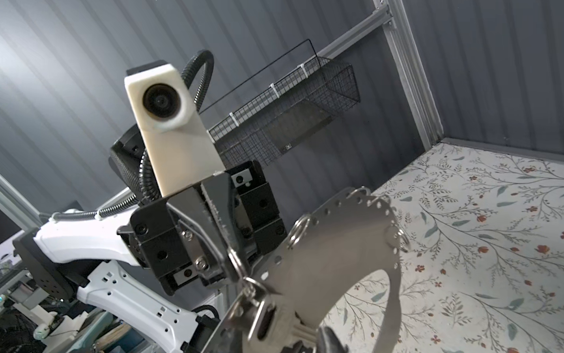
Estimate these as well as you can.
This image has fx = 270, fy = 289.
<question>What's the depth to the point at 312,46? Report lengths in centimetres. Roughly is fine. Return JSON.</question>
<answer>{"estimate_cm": 70}</answer>
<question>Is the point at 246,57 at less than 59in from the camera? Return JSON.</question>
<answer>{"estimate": true}</answer>
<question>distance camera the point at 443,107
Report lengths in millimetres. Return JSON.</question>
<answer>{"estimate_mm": 778}</answer>
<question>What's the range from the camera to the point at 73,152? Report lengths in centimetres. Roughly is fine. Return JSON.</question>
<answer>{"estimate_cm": 63}</answer>
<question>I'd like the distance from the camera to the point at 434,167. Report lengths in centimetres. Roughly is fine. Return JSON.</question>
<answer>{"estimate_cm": 71}</answer>
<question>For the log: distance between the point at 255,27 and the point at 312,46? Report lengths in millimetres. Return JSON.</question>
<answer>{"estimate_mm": 150}</answer>
